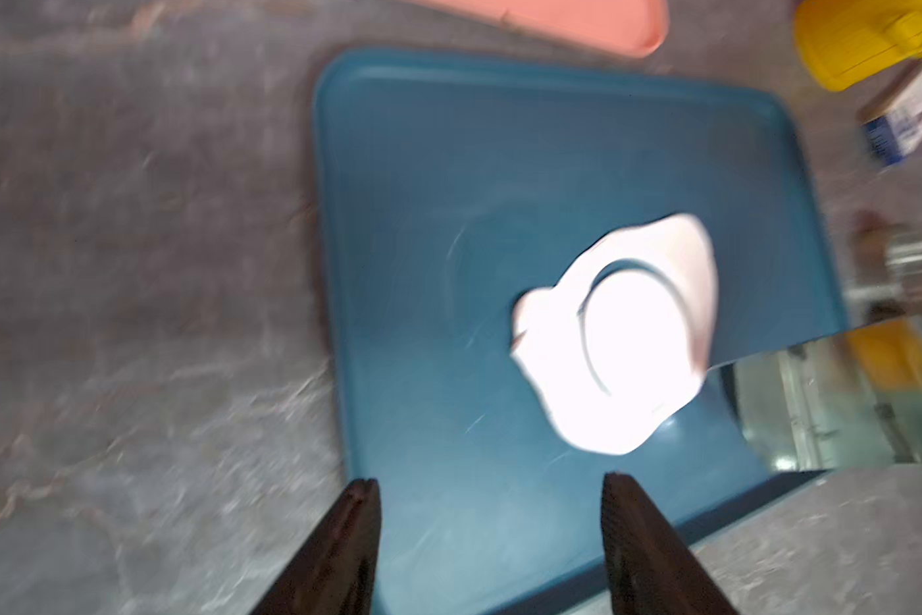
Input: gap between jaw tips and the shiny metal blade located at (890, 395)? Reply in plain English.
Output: The distance separating the shiny metal blade located at (890, 395) from the fingertips is 0.222 meters.
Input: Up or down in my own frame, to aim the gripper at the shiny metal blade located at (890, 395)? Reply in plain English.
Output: For pointing at the shiny metal blade located at (890, 395), the required vertical shift in the gripper's frame is down.
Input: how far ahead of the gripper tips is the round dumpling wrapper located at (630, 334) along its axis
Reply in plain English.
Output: Along where the gripper points, the separation between its tips and the round dumpling wrapper located at (630, 334) is 0.148 meters.
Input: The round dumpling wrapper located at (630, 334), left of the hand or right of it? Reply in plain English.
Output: For alignment with the round dumpling wrapper located at (630, 334), the direction of travel is right.
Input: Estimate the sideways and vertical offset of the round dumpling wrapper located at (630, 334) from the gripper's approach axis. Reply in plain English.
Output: Aligning the claw with the round dumpling wrapper located at (630, 334) in the gripper frame takes 0.081 meters right and 0.072 meters down.
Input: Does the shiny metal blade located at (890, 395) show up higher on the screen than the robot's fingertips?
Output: Yes.
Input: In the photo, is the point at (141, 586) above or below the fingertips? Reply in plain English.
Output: The point at (141, 586) appears below the fingertips in the photo.
